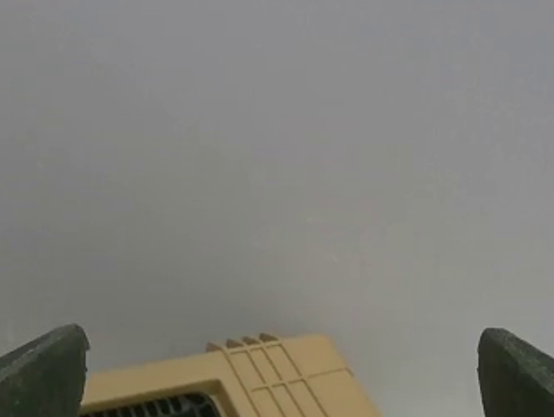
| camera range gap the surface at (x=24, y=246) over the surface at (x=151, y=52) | 0.099 meters |
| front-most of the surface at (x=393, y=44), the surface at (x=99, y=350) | The surface at (x=393, y=44) |
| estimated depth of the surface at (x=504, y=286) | 0.636 meters |
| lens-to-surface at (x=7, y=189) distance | 0.637 meters |
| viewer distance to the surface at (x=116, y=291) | 0.682 meters |
